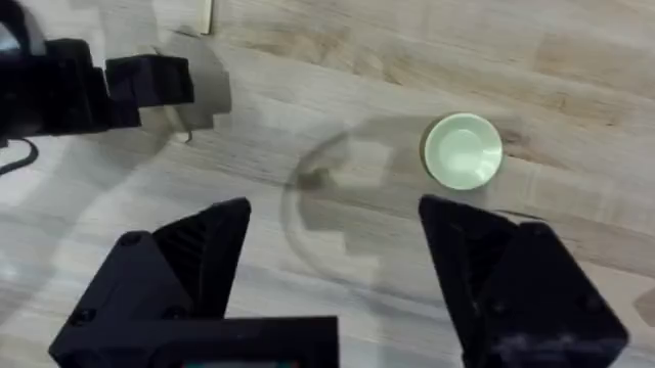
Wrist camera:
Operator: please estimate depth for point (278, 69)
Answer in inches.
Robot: About 15.6 inches
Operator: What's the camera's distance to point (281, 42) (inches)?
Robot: About 15.5 inches
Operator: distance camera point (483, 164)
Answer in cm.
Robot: About 39.0 centimetres
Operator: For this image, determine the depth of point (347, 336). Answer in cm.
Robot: About 42.1 centimetres
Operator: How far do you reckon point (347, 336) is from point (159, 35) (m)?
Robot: About 0.388 metres
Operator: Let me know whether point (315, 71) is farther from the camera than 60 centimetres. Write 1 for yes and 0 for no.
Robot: 0
